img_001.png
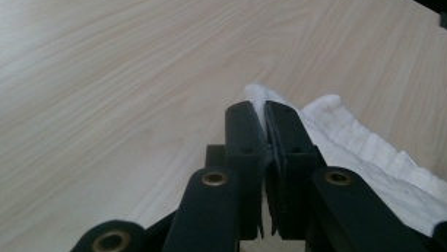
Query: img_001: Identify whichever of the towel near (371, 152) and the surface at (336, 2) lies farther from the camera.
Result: surface at (336, 2)
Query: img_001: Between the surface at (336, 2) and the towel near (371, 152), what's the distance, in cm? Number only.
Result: 24.4
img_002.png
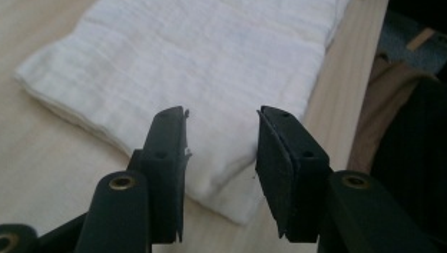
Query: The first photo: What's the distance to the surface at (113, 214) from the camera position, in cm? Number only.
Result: 18.2
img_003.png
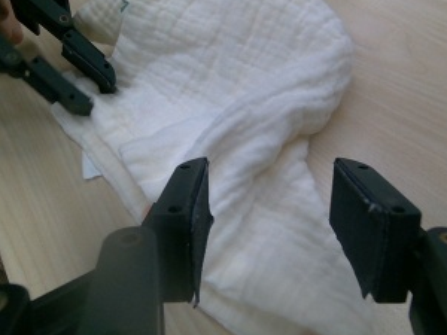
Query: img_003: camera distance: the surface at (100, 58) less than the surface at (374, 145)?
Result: No.
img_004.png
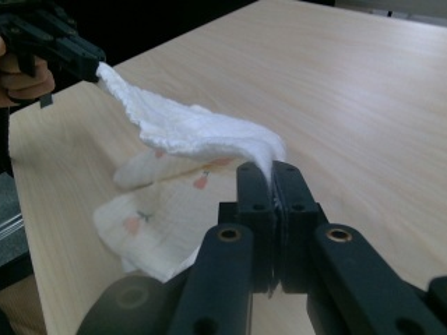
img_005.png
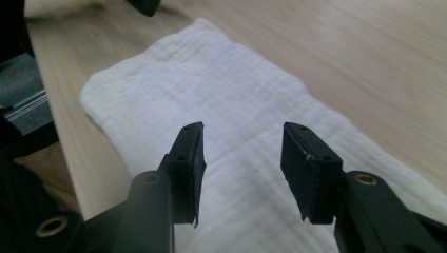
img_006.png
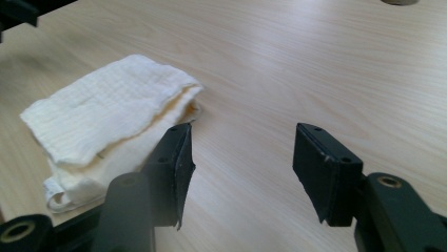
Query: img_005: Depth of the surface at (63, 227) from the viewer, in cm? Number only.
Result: 5.6
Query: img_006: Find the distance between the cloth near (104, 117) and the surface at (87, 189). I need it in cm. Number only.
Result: 6.8
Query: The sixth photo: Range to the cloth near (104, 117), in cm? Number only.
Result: 21.6
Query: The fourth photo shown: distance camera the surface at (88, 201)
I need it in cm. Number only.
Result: 32.6
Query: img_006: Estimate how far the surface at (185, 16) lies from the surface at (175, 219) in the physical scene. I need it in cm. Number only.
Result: 37.3
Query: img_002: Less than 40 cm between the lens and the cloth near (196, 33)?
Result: Yes.
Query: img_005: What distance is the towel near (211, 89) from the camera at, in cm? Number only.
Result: 19.5
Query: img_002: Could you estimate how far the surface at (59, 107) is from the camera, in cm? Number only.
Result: 14.4
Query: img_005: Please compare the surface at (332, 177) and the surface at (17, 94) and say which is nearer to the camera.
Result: surface at (332, 177)
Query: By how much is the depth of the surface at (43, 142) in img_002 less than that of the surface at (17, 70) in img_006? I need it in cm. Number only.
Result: 19.5
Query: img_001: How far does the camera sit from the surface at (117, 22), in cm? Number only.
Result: 27.5
